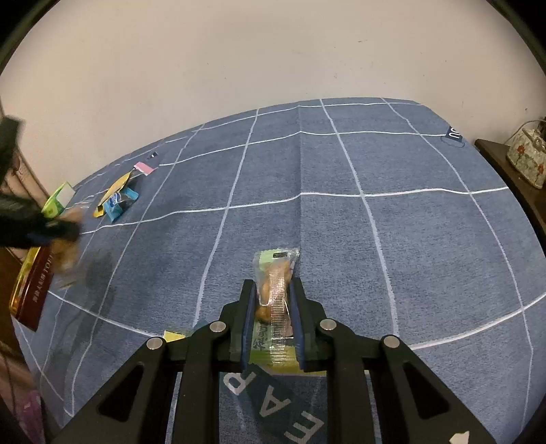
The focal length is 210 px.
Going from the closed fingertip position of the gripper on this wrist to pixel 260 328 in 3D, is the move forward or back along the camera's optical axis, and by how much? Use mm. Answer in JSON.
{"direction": "back", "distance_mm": 21}

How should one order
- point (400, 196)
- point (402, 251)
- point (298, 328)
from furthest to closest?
point (400, 196) > point (402, 251) > point (298, 328)

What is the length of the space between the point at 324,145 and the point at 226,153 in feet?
0.439

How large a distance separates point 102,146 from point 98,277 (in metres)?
0.528

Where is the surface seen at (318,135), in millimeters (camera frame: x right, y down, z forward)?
(61, -128, 252)

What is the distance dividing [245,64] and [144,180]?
28.9cm

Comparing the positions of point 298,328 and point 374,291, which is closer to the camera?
point 298,328

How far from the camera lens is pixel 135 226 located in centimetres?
22.2

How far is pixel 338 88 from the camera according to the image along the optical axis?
0.328 meters

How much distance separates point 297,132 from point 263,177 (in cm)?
10.9

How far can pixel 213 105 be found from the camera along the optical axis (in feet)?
1.253

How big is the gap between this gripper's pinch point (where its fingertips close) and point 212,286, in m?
0.047

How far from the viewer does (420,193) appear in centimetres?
15.4

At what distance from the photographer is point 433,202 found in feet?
0.472

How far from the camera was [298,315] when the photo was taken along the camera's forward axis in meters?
0.087

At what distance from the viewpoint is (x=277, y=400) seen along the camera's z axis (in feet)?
0.282

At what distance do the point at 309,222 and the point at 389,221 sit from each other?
64 mm

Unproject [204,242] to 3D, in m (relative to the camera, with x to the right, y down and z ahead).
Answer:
(-0.058, 0.009, 0.175)

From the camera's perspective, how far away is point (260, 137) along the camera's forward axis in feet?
0.929

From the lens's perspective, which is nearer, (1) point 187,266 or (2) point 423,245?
(2) point 423,245

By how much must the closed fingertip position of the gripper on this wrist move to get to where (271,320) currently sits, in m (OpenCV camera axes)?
(-0.001, 0.012, -0.020)

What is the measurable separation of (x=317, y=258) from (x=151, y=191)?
0.253 metres

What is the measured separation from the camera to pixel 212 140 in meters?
0.323

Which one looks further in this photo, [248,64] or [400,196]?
[248,64]

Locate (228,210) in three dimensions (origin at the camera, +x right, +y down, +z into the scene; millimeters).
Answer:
(-41, -21, 194)

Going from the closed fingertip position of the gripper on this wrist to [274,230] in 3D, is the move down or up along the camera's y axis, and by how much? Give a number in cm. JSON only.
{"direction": "up", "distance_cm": 3.8}

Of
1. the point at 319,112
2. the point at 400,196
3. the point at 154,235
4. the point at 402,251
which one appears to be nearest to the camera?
the point at 402,251
